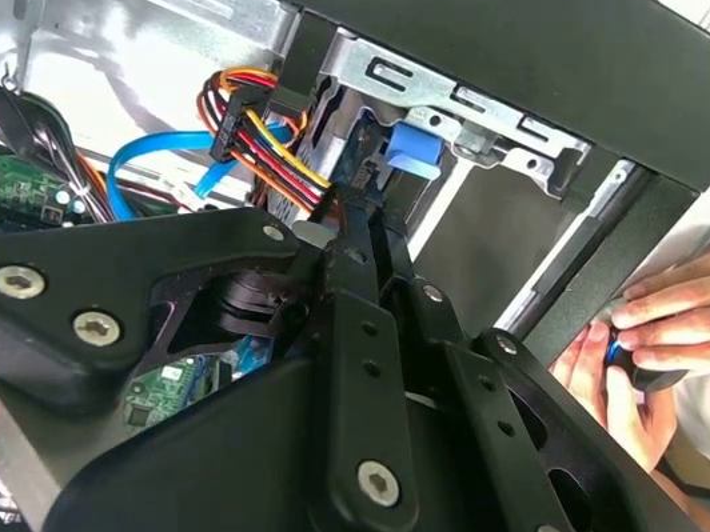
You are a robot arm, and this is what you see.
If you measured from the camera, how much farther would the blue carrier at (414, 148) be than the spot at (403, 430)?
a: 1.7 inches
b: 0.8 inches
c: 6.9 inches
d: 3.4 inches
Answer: d
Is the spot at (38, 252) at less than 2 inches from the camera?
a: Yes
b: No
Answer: b
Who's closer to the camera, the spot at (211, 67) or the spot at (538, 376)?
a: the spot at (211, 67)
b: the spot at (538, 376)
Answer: b
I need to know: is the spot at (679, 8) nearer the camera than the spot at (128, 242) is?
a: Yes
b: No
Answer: b
